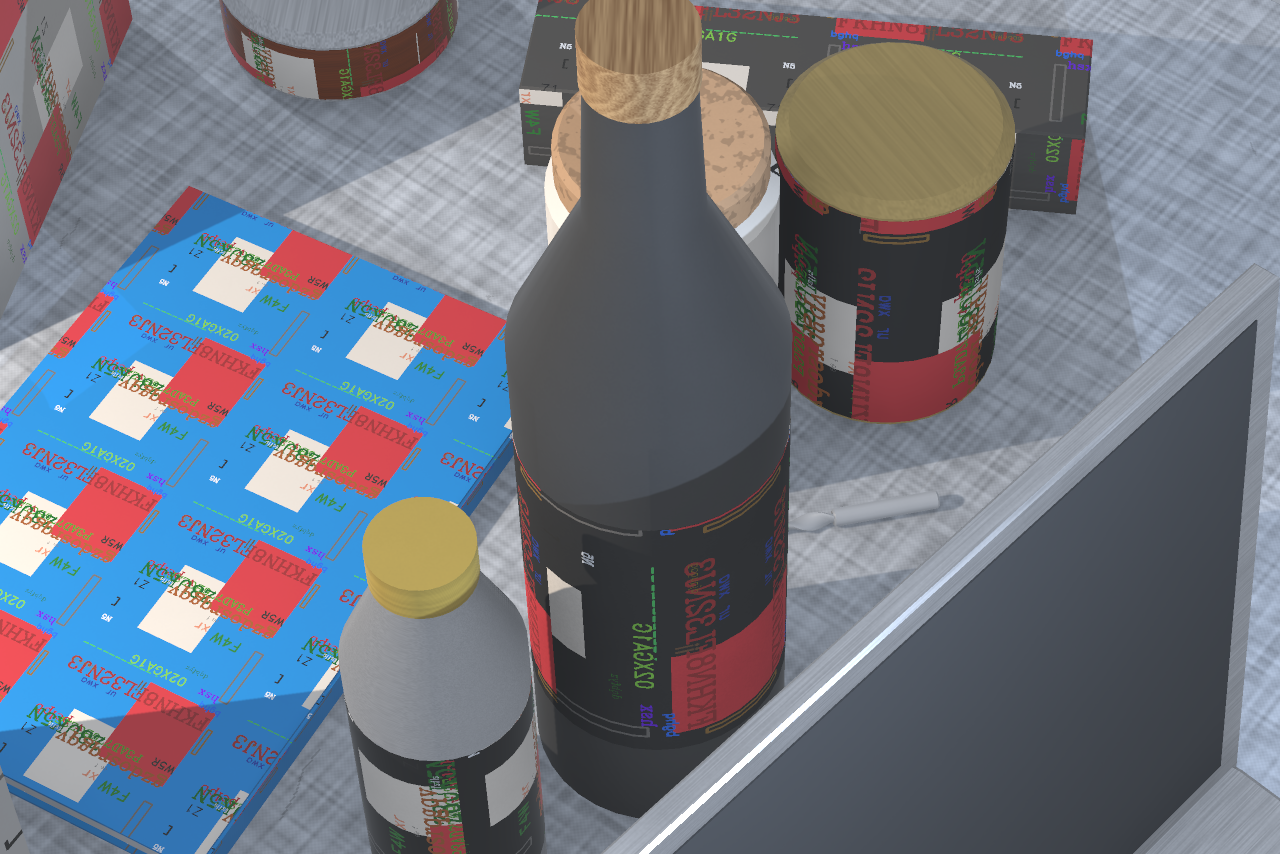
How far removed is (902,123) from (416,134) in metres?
0.22

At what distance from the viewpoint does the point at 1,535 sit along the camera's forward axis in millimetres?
1053

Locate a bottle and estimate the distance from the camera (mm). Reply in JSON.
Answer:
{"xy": [648, 434], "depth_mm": 846}

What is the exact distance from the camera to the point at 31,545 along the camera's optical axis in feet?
3.44

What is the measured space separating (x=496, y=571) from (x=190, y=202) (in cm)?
18.4

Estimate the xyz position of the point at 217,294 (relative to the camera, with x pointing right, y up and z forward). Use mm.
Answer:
(-142, 45, 1111)

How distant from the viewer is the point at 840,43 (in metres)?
1.14

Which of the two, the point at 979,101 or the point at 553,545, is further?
the point at 979,101

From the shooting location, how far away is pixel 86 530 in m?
1.05

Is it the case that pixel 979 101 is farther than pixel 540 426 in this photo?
Yes

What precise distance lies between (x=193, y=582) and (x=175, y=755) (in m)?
0.06

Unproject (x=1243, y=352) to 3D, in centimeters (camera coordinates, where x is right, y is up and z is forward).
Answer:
(15.3, 1.9, 83.6)

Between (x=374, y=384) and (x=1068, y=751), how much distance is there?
0.30 m

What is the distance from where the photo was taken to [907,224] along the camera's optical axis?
1001mm

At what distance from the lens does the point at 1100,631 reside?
2.821 ft

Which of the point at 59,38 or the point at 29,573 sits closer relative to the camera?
the point at 29,573

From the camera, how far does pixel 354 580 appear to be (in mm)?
1039

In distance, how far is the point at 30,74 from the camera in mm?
1109
